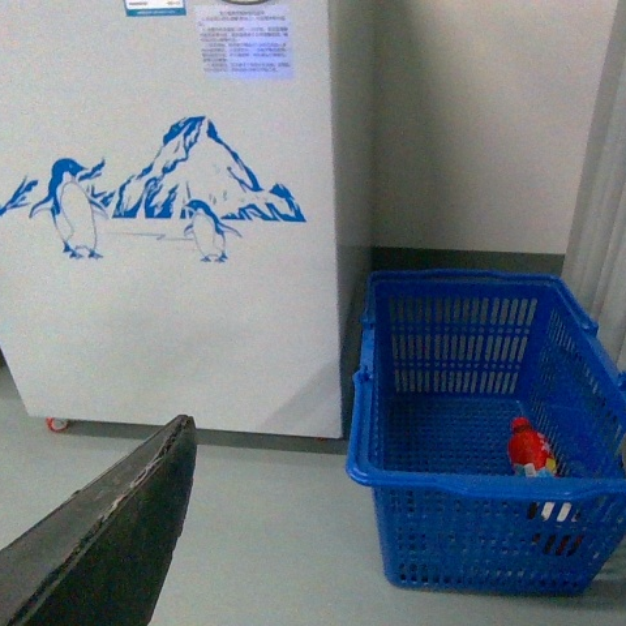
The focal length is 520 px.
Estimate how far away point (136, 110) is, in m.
0.57
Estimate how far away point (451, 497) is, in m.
0.54
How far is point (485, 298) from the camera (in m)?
0.87
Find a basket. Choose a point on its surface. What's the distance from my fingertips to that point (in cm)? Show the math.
Where the fingertips would meet: at (403, 435), depth ≈ 10.0 cm
Basket: at (466, 523), depth ≈ 57.6 cm
Ahead = object depth - fingertip depth = 57.6 - 10.0 = 47.6 cm
Right of the fingertips ≈ 10.7 cm
Down from the fingertips ≈ 20.5 cm
Total distance = √(ahead² + right² + down²) = √(47.6² + 10.7² + 20.5²) = 52.9 cm
